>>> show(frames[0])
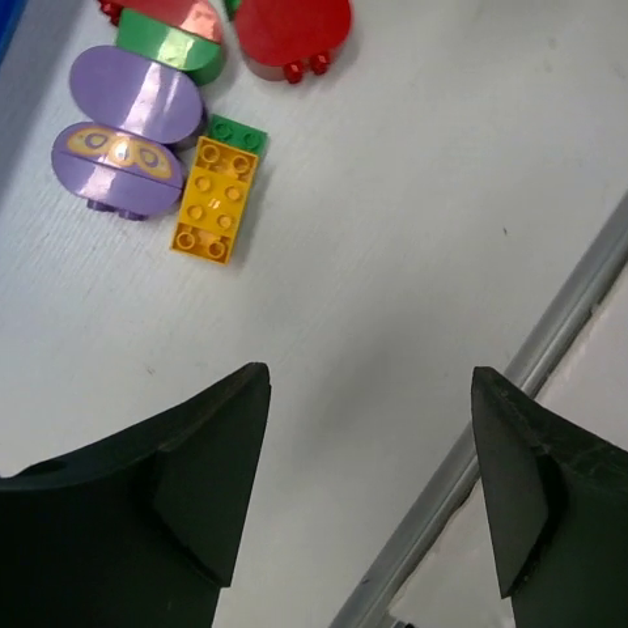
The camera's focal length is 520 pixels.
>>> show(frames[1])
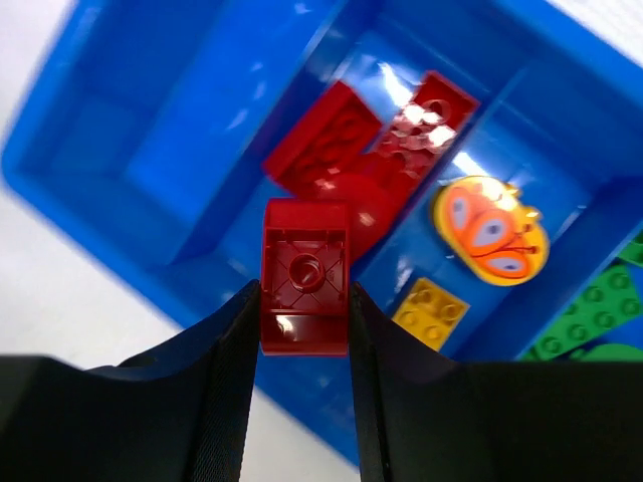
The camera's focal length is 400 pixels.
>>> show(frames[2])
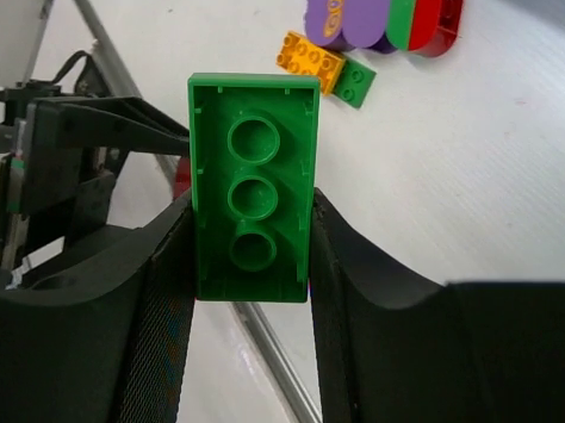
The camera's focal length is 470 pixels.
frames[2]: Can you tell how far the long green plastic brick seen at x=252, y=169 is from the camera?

about 12.4 cm

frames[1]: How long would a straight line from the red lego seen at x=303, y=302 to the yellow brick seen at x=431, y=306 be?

about 11.2 cm

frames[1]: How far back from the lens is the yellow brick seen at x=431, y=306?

about 22.5 cm

